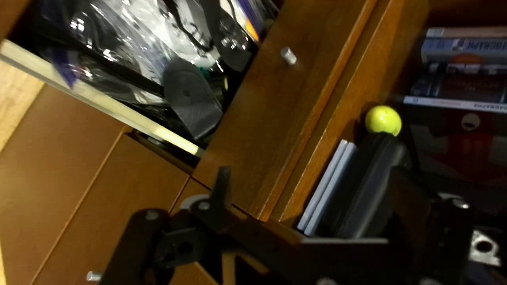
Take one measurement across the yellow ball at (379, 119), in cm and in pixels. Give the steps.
True size ~ 3.9 cm
Opposite edges: (365, 117), (401, 122)
Size in pixels = sqrt((401 - 365)**2 + (122 - 117)**2) = 36 px
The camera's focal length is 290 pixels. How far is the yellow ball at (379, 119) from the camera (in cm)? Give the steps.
Depth = focal length * true size / size in pixels = 290 * 3.9 / 36 = 31.4 cm
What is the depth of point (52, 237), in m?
0.512
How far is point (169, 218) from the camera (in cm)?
10.9
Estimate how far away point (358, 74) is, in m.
0.308
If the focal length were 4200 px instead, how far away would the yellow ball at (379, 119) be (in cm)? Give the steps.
Depth = focal length * true size / size in pixels = 4200 * 3.9 / 36 = 455.0 cm
